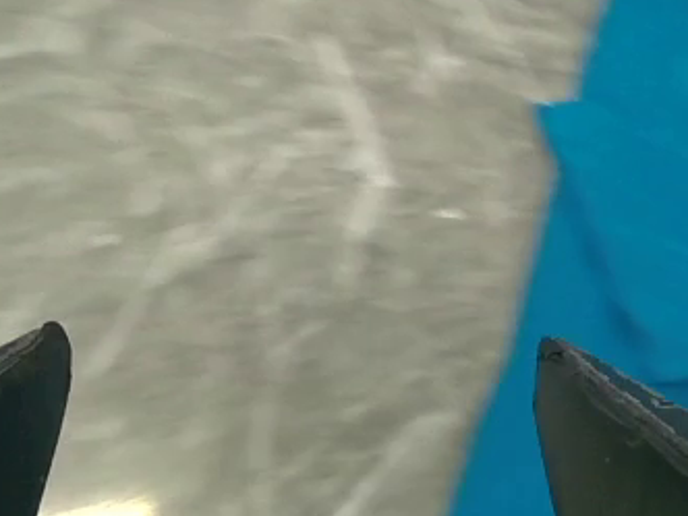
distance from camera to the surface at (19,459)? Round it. Approx. 0.13 m.
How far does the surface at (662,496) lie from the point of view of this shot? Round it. Approx. 0.09 m.
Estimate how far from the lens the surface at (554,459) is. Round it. Approx. 0.14 m.
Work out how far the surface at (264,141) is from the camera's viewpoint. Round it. Approx. 0.43 m.
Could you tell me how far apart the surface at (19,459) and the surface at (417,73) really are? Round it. Approx. 0.38 m.
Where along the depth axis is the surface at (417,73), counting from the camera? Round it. Approx. 0.46 m.
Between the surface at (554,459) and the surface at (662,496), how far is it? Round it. Approx. 0.04 m.
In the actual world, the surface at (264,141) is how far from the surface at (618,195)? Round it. Approx. 0.20 m.
